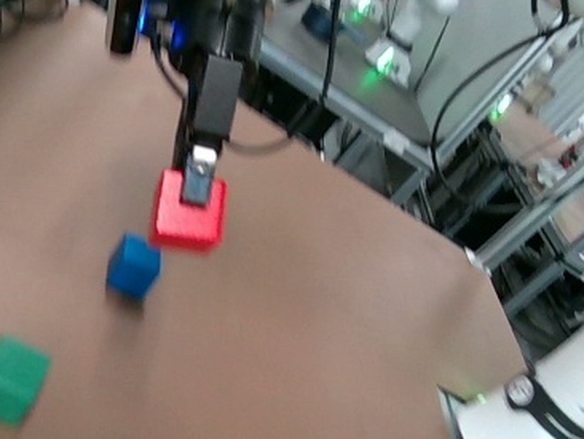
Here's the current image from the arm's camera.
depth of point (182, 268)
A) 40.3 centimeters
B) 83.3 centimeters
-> B) 83.3 centimeters
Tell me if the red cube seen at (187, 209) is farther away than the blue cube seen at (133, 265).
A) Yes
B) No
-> B) No
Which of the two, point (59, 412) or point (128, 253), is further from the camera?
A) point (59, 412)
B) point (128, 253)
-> B) point (128, 253)
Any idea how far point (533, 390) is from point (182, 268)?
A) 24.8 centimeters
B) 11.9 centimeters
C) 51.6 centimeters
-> C) 51.6 centimeters
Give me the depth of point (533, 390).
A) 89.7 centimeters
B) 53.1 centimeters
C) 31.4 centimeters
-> A) 89.7 centimeters
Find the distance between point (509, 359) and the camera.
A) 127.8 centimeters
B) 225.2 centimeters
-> A) 127.8 centimeters
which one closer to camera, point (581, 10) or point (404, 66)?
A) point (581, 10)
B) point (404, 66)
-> A) point (581, 10)
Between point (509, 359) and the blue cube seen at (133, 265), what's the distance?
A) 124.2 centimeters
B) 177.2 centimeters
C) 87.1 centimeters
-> C) 87.1 centimeters
